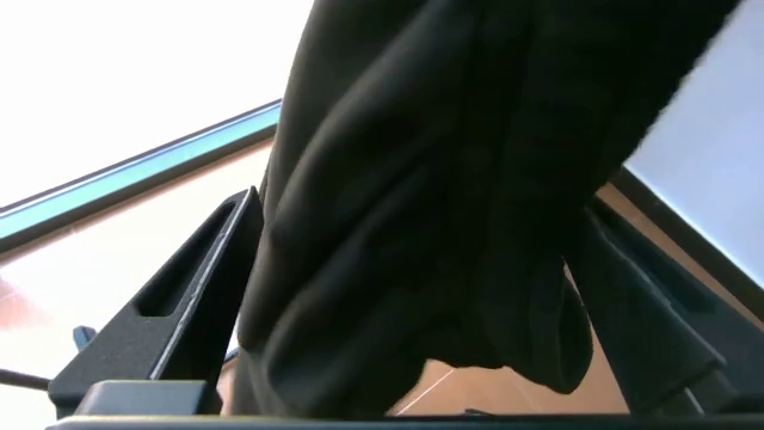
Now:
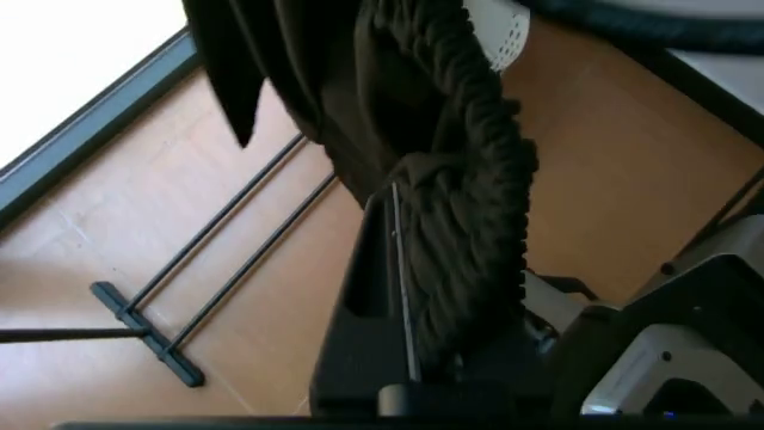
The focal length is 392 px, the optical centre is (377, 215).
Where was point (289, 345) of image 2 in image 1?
out of view
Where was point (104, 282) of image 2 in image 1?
[90, 328]
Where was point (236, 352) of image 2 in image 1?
out of view
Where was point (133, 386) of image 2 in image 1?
out of view
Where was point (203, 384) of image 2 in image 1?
out of view
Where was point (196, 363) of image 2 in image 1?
out of view
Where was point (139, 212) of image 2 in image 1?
[152, 263]
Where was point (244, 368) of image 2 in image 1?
out of view
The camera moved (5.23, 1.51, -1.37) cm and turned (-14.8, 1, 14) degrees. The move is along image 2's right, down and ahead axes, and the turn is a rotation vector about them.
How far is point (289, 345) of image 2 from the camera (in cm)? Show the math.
Match in image 1: out of view, so can't triangulate
Depth ≈ 104.7 cm
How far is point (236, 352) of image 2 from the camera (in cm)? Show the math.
Match in image 1: out of view, so can't triangulate
Depth ≈ 103.9 cm
